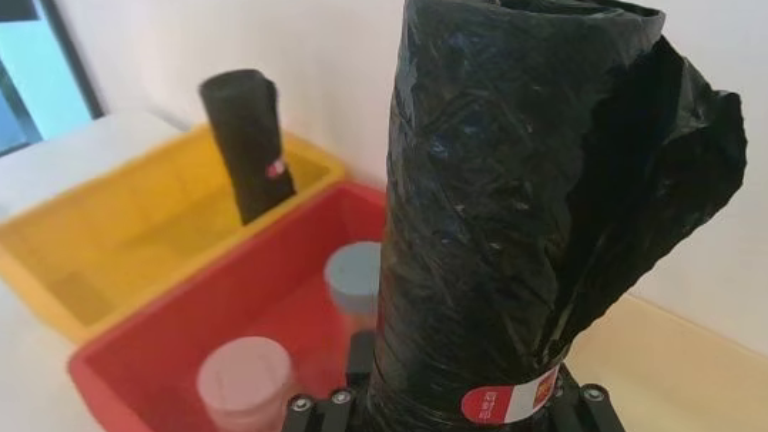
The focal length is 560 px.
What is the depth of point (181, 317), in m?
0.38
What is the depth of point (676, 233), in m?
0.09
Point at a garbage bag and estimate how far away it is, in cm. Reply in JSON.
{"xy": [563, 147], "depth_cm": 7.4}
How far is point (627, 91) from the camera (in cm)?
7.2
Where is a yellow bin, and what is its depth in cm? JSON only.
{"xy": [116, 240], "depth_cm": 50.6}
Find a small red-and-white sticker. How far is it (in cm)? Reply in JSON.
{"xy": [502, 404], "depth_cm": 10.4}
